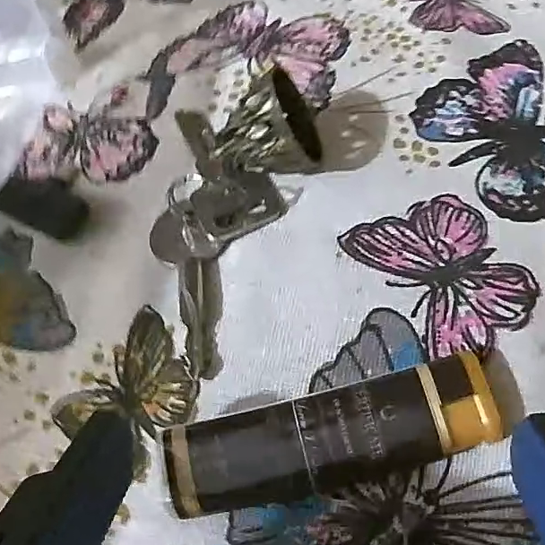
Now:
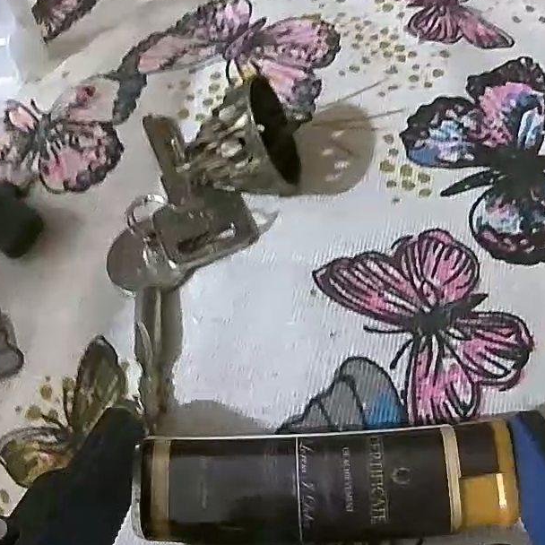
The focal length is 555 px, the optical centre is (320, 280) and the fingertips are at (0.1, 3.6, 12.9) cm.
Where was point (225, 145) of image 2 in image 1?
[253, 129]
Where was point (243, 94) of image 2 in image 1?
[267, 83]
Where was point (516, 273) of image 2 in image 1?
[521, 230]
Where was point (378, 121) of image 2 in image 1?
[389, 104]
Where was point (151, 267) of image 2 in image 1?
[190, 242]
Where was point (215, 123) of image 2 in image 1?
[243, 110]
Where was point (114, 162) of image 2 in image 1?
[150, 153]
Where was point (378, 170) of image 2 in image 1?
[392, 147]
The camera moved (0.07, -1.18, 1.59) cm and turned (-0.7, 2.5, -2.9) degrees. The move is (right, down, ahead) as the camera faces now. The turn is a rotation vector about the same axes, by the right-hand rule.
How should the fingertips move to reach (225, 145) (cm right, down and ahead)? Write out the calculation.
Same point in image 1: (253, 129)
Lens distortion: small
With the camera's turn undone = (253, 129) rotated by (0.7, -2.5, 2.9) degrees = (236, 117)
Parallax in y = 117 - 145 = -28 px
Pixels from centre = 117 - 280 = -163 px
Depth = (focal length * move down - pixels from centre * move ahead) / parallax = (555 * (-1.18) - (-163) * 1.59) / (-28) = (-654.9 - (-259.17)) / (-28) = -395.73 / (-28) = 14.1 cm
Right of the camera = (x - centre x) * depth / focal length = (225 - 320) * 14.1 / 555 = -2.4 cm
Down from the camera = (y - centre y) * depth / focal length = (145 - 280) * 14.1 / 555 = -3.4 cm
From the fingertips = (right, down, depth) - fingertips = (-2.4, -3.4, 14.1) - (0.1, 3.6, 12.9) = (-2.5, -7.0, 1.2) cm
Would the fingertips close on that exact spot? no
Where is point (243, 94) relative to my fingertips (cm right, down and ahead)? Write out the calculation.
Same point in image 1: (267, 83)
Lens distortion: small
With the camera's turn undone = (267, 83) rotated by (0.7, -2.5, 2.9) degrees = (252, 71)
Parallax in y = 71 - 94 = -23 px
Pixels from centre = 71 - 280 = -209 px
Depth = (focal length * move down - pixels from centre * move ahead) / parallax = (555 * (-1.18) - (-209) * 1.59) / (-23) = (-654.9 - (-332.31)) / (-23) = -322.59 / (-23) = 14.0 cm
Right of the camera ≈ -2.0 cm
Down from the camera ≈ -4.9 cm
From the fingertips = (right, down, depth) - fingertips = (-2.0, -4.9, 14.0) - (0.1, 3.6, 12.9) = (-2.1, -8.5, 1.1) cm
Would the fingertips close on that exact spot? no
